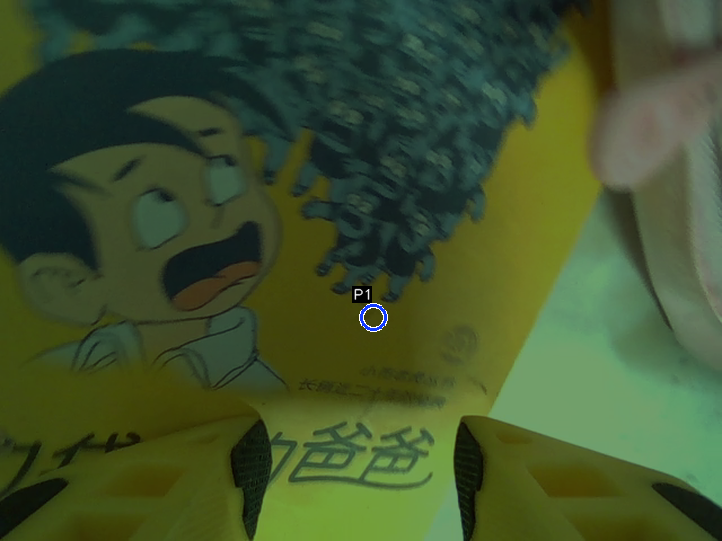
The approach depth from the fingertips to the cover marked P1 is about 0.5 inches.
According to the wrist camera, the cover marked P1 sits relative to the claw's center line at 0.9 inches up.
